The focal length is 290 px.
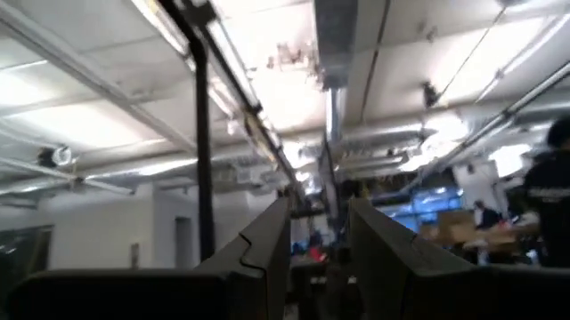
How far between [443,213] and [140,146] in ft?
12.787

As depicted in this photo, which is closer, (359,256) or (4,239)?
(359,256)

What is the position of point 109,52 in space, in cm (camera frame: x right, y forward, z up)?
(-152.4, 246.9, 93.8)

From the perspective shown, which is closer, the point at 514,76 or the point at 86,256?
the point at 514,76

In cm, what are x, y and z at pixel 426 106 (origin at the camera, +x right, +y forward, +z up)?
(190.1, 394.4, 76.1)

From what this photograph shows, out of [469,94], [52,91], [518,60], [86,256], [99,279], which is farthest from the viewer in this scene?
[86,256]

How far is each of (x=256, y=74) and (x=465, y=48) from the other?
2158 mm

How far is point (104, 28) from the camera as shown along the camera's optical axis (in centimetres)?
223.9

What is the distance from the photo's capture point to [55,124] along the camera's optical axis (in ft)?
10.986

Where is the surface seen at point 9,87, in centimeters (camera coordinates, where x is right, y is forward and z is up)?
(-265.3, 274.2, 71.0)

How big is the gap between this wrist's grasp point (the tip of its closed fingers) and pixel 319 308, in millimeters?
623

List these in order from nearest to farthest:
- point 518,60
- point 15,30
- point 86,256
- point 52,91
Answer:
1. point 15,30
2. point 52,91
3. point 518,60
4. point 86,256

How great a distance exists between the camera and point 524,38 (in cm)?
291.0

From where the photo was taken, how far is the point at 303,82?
317.3cm

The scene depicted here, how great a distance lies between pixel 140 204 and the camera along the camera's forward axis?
5.058 metres

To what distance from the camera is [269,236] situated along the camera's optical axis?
2.90 inches

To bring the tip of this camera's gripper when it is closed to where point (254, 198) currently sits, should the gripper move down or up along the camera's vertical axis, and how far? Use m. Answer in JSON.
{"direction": "down", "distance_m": 0.634}

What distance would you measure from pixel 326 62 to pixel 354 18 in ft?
1.822

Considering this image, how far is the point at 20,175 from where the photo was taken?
13.534 ft

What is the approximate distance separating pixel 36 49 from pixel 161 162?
2409mm

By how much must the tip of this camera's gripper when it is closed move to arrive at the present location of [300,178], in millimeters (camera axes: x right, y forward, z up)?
(218, 4821, -262)

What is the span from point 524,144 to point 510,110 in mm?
1443

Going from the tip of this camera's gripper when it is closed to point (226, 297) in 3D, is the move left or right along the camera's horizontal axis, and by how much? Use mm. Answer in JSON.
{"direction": "left", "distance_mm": 18}

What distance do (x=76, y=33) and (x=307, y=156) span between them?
3258 millimetres

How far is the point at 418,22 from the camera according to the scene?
257.5 centimetres

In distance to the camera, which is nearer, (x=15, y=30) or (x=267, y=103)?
(x=15, y=30)

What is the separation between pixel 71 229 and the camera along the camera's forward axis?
4.903 m
